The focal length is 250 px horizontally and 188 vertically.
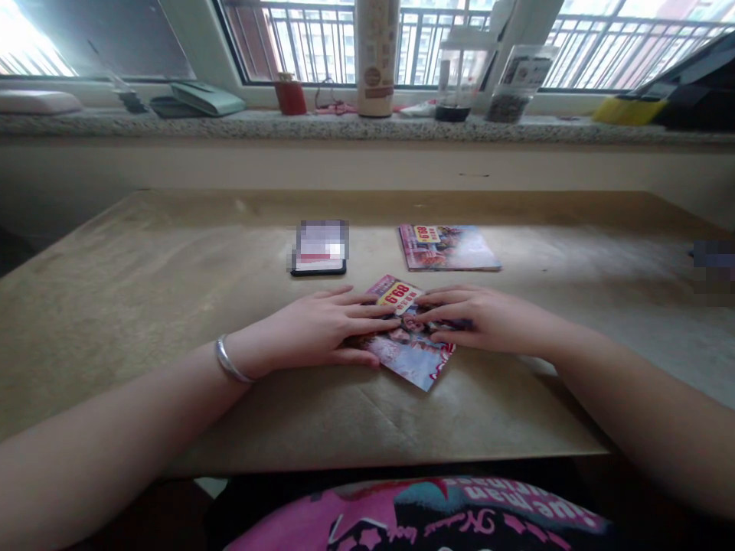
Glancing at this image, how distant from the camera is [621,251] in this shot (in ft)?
1.292

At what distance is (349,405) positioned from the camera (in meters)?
0.225

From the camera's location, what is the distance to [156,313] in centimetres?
30.8

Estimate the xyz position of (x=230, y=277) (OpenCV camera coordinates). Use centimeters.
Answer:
(-19.3, 0.4, 35.3)

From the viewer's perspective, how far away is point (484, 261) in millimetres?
375

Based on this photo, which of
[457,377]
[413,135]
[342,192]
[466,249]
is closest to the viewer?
[457,377]

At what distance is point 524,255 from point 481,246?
0.225 ft

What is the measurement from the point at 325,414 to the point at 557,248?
1.513 feet

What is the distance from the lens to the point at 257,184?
0.565m

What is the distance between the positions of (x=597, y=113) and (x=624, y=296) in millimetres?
463

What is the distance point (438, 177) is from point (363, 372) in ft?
1.769

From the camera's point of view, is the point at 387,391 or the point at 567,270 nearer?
the point at 387,391

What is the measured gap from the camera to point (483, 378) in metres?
0.242

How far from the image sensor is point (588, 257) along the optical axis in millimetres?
383

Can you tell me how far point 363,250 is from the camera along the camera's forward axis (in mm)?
396

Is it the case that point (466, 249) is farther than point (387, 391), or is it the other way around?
point (466, 249)

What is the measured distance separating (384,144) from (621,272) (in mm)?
525

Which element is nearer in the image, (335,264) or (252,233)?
(335,264)

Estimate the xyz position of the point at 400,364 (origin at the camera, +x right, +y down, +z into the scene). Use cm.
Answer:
(3.4, 11.9, 24.4)

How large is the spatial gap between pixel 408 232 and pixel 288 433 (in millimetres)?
381

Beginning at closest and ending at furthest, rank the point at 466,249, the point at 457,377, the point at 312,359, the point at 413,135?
the point at 312,359
the point at 457,377
the point at 466,249
the point at 413,135

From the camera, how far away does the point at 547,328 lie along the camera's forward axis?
0.205m

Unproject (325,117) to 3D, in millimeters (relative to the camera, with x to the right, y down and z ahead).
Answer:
(-75, -377, 444)
